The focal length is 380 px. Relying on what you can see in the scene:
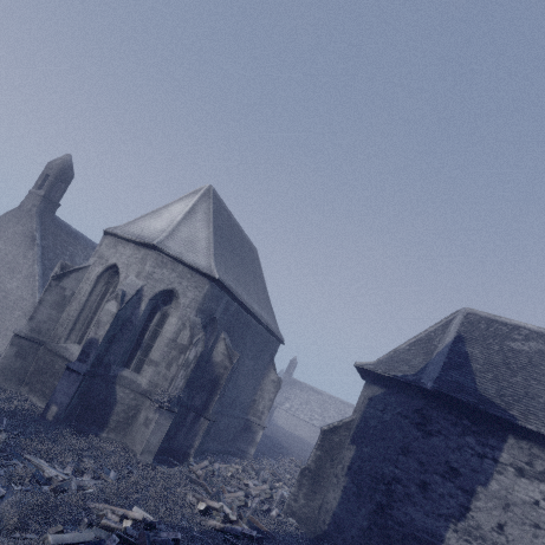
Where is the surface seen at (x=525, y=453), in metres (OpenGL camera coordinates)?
(8.09, -5.92, -12.66)

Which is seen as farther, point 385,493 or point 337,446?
point 337,446

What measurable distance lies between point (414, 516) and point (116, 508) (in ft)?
32.5

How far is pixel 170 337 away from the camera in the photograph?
14498 mm

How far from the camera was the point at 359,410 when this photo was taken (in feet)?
53.6

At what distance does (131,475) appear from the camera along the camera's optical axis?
11.2 m

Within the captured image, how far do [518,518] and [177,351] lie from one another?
1241cm

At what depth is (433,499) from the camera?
12.7m

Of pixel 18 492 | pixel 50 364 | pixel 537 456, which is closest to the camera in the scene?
pixel 18 492

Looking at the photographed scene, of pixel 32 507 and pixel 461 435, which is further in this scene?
pixel 461 435

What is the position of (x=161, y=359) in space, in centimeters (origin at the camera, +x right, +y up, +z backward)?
(-442, -348, -1426)

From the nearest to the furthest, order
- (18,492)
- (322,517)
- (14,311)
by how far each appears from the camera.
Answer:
1. (18,492)
2. (322,517)
3. (14,311)

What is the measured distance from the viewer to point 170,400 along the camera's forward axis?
1315 cm

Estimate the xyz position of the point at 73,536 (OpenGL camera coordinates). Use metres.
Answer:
(-3.80, -5.05, -6.45)

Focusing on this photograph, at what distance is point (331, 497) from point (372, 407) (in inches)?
158

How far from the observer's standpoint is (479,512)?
12264 millimetres

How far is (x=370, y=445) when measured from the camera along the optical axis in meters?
14.9

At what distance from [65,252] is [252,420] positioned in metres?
16.8

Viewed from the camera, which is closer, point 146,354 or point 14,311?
point 146,354

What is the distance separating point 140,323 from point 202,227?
5.23 metres

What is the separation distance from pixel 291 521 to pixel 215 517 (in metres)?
4.55

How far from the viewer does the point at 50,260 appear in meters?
22.8

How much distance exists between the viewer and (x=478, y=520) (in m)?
12.2
